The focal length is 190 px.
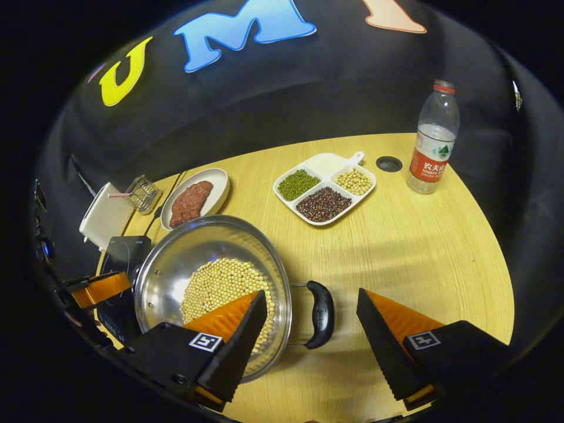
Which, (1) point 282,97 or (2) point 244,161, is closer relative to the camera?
(1) point 282,97

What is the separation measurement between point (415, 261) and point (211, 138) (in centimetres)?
62.3

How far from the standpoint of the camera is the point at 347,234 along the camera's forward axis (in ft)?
0.863

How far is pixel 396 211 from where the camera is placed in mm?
257

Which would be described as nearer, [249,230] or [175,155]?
[249,230]

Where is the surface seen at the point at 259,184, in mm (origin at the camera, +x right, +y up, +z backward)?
(-52, 68, -420)

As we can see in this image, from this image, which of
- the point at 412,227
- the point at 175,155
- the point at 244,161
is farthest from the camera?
the point at 175,155

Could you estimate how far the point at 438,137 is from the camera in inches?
6.69

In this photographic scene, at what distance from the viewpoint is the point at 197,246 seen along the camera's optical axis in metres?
0.298

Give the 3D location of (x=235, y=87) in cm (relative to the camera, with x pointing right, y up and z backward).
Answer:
(-13.9, 36.9, -39.1)

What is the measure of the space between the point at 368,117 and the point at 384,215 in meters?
0.337

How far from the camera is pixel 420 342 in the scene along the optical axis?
47 millimetres

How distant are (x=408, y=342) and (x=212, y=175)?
535 mm

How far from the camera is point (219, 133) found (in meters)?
0.515

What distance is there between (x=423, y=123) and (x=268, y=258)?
0.973 ft

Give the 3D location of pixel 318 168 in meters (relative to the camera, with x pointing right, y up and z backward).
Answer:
(0.071, 0.099, -0.366)

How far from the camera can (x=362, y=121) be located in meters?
0.423

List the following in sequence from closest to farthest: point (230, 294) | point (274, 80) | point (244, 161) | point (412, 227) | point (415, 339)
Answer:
point (415, 339) → point (412, 227) → point (230, 294) → point (274, 80) → point (244, 161)

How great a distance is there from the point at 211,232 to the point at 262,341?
19.5cm

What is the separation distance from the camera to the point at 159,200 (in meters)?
0.549

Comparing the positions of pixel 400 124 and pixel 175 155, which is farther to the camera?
pixel 175 155

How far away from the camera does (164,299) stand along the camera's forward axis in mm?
259

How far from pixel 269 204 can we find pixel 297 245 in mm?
120
